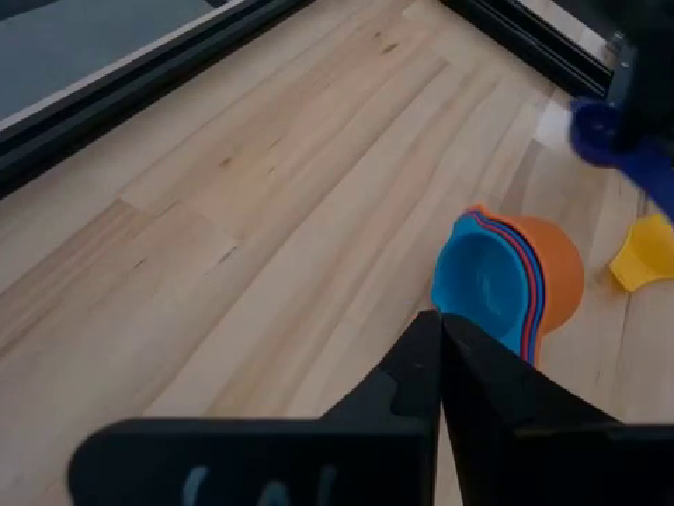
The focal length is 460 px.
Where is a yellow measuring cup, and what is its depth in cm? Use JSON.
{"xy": [652, 259], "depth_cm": 40.5}
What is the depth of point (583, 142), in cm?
32.0
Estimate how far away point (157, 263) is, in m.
0.26
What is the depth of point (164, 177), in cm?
28.5
